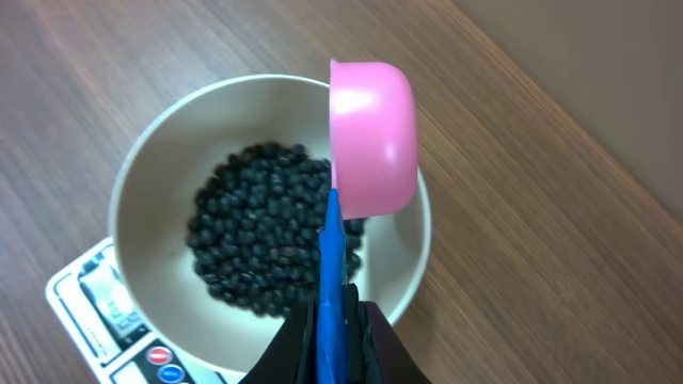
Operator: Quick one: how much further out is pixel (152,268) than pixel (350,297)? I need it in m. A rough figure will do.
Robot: 0.10 m
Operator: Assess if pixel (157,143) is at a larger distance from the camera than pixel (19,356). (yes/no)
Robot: No
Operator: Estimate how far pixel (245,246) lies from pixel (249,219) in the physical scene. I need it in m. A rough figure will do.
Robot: 0.02 m
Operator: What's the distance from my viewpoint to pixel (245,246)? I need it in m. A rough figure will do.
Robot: 0.23 m
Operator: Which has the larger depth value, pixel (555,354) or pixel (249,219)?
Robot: Pixel (555,354)
